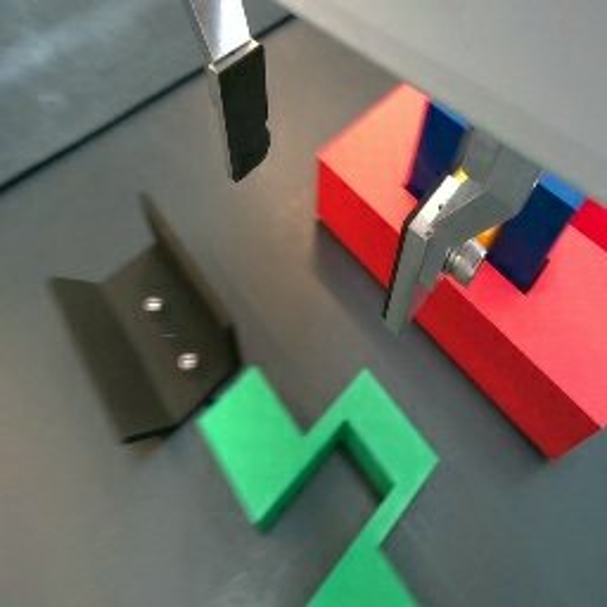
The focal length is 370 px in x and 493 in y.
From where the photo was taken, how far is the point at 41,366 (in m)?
0.280

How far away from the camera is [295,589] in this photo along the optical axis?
0.219 m

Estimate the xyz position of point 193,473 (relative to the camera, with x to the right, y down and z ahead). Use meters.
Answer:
(-0.070, 0.086, 0.248)

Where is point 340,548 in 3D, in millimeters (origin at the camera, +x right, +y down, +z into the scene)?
(27, 115, 229)

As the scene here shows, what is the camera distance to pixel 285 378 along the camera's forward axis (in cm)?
27.6

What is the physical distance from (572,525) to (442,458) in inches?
3.25

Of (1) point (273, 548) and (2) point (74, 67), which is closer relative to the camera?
(1) point (273, 548)

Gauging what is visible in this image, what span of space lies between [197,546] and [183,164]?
268mm

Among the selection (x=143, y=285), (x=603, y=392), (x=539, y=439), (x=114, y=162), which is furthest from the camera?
(x=114, y=162)

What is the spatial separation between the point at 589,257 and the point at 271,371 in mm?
232

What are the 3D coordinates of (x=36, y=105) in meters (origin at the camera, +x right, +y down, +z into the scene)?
(-0.258, -0.147, 0.363)

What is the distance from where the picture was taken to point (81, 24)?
1.241 ft

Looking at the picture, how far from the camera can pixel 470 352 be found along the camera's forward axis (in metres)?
0.260

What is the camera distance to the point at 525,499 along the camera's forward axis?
0.240 metres

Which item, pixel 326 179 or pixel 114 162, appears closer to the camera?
pixel 326 179

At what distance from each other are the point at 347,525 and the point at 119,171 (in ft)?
1.059

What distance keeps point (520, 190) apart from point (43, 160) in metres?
0.425

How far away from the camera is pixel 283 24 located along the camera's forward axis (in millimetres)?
486

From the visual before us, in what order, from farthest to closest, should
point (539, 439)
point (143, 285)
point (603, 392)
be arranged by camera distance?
point (143, 285) → point (539, 439) → point (603, 392)

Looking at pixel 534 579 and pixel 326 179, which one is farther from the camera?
pixel 326 179

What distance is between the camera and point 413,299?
12.9 centimetres

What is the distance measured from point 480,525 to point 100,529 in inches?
9.51

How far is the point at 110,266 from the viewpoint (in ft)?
1.050
